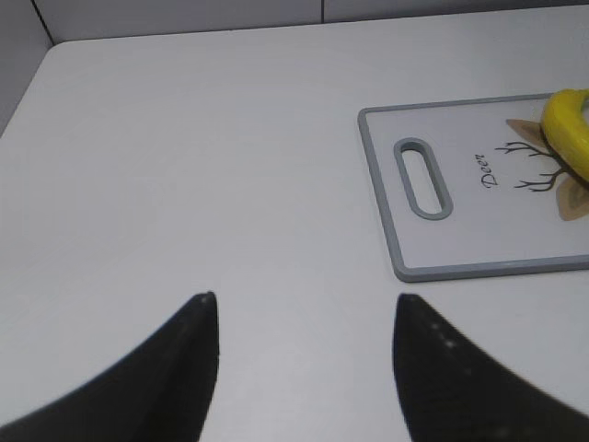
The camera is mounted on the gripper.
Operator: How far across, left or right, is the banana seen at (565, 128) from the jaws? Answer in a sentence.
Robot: The left/right gap between the gripper fingers and the banana seen at (565, 128) measures 10.1 in right.
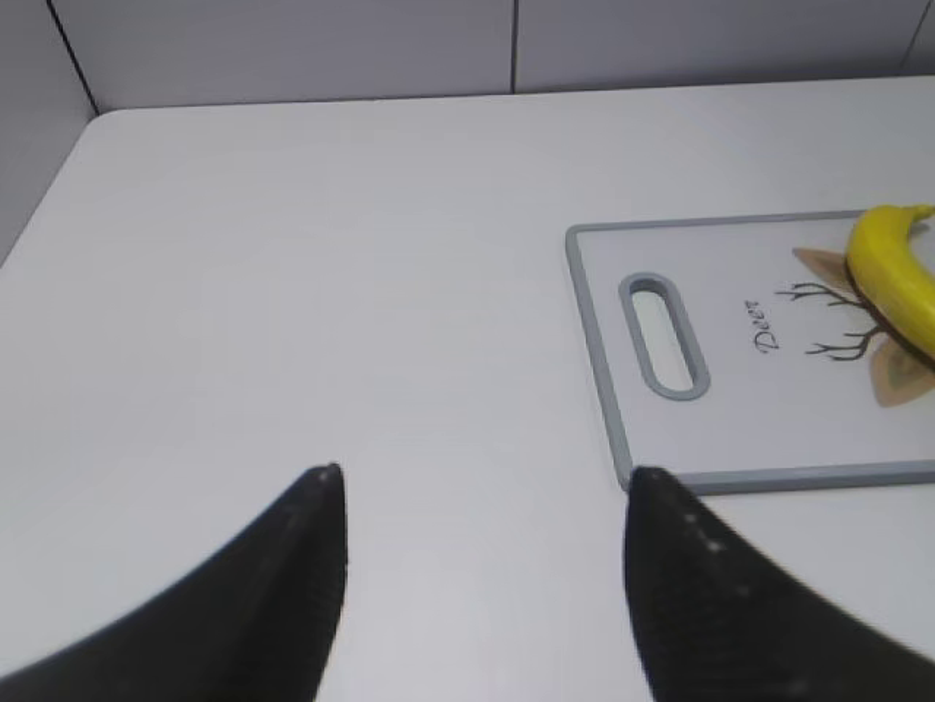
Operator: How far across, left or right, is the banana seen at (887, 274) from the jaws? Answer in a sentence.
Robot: The left/right gap between the gripper fingers and the banana seen at (887, 274) measures 10.1 in right.
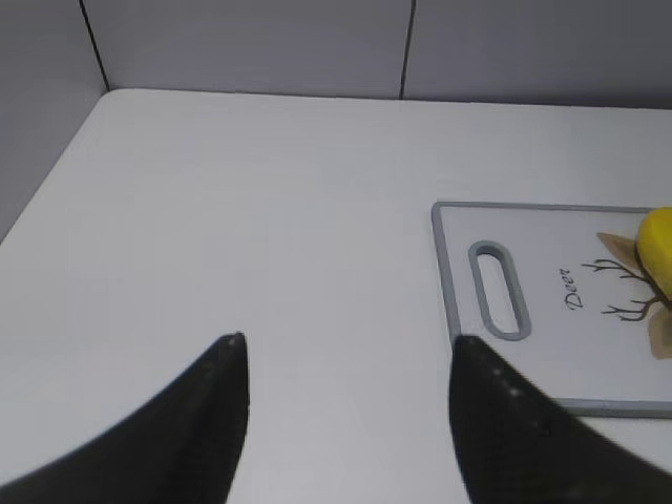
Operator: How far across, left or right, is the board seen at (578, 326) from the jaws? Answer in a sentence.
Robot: The left/right gap between the gripper fingers and the board seen at (578, 326) measures 7.7 in right.
